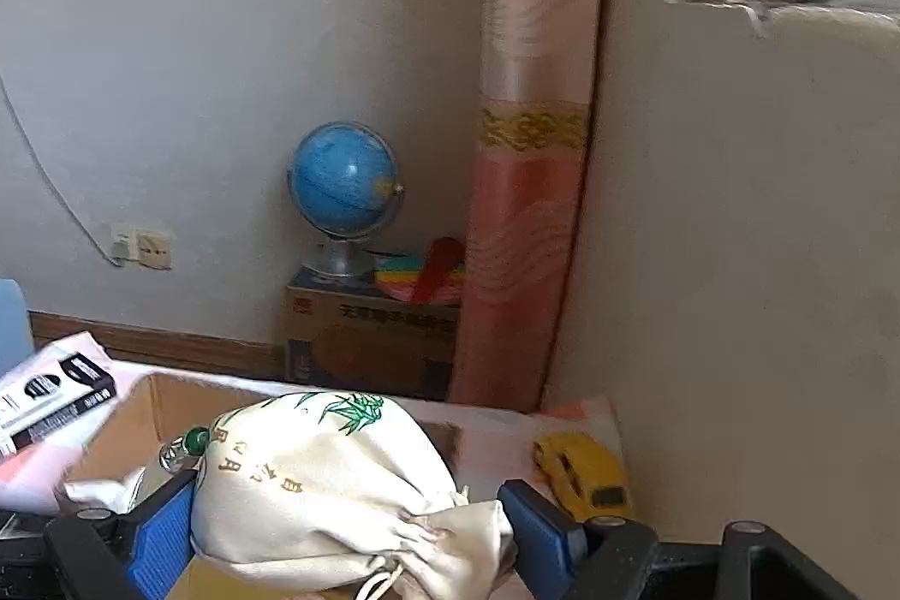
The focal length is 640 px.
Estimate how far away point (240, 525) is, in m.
0.122
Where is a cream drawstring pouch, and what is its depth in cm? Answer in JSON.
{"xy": [316, 491], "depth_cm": 12.5}
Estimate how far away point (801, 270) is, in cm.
24.1
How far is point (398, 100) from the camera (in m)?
1.189
